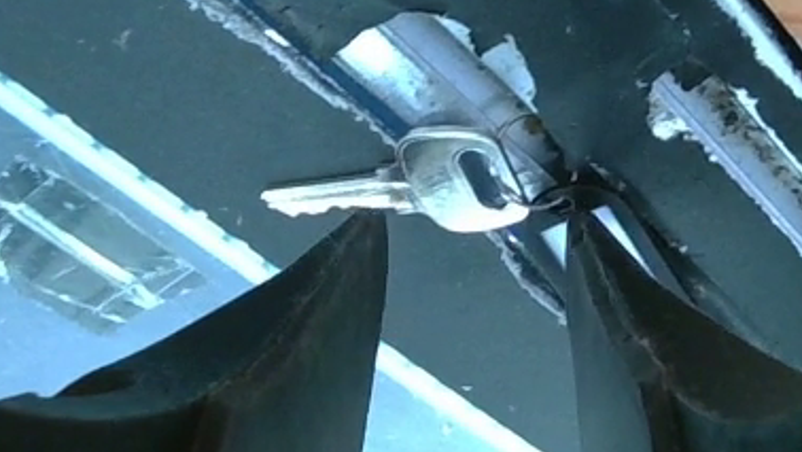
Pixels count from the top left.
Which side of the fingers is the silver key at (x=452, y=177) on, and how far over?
0.4 cm to the left
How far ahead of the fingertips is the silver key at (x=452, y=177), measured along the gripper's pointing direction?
0.7 cm
